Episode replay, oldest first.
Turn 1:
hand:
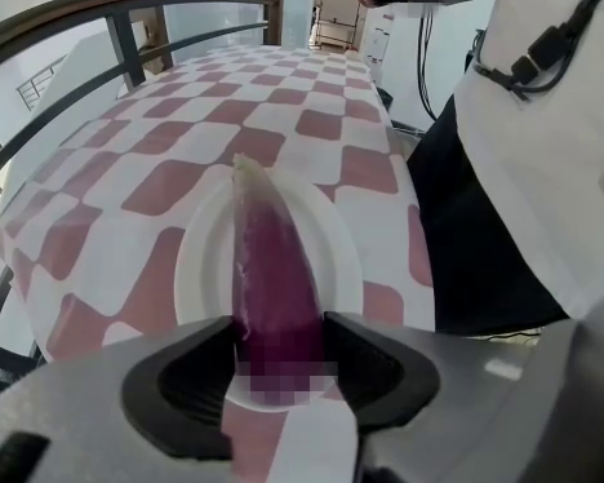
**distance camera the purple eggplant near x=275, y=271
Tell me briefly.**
Roughly 8.5 centimeters.

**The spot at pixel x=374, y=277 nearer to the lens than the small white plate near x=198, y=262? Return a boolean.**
False

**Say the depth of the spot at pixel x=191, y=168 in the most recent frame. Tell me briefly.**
About 18.4 centimeters from the camera.

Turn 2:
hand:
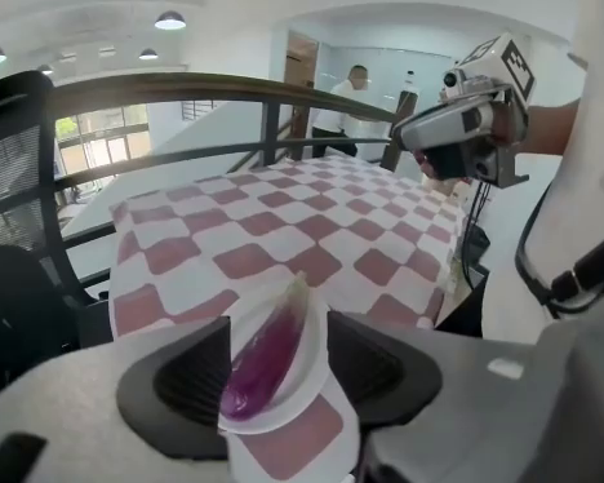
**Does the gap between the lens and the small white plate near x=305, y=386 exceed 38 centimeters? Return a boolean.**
False

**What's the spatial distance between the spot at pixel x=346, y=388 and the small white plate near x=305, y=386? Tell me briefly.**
Roughly 11.7 centimeters.

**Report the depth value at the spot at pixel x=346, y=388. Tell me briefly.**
7.8 centimeters from the camera.

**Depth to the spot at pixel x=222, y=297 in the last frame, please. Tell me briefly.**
23.4 centimeters, roughly.

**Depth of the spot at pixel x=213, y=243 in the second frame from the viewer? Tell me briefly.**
The depth is 30.7 centimeters.

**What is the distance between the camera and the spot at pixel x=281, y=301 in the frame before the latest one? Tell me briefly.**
Roughly 8.1 centimeters from the viewpoint.

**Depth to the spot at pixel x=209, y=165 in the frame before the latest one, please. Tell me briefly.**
It's roughly 18.9 centimeters from the lens.

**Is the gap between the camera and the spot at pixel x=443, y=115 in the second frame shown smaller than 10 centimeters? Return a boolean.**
False

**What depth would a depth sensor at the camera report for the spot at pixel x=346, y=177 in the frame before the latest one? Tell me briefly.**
20.6 centimeters or so.

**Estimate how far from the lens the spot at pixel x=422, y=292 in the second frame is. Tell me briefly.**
Its depth is about 29.8 centimeters.

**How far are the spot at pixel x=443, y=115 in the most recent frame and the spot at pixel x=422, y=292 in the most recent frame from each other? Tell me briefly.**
About 26.0 centimeters.

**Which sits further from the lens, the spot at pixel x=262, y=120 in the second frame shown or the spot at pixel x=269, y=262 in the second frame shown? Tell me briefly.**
Farther: the spot at pixel x=262, y=120 in the second frame shown

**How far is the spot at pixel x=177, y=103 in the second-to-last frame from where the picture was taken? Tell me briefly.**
It's roughly 25.9 centimeters from the lens.

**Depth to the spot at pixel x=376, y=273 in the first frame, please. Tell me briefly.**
Looks like 15.5 centimeters.

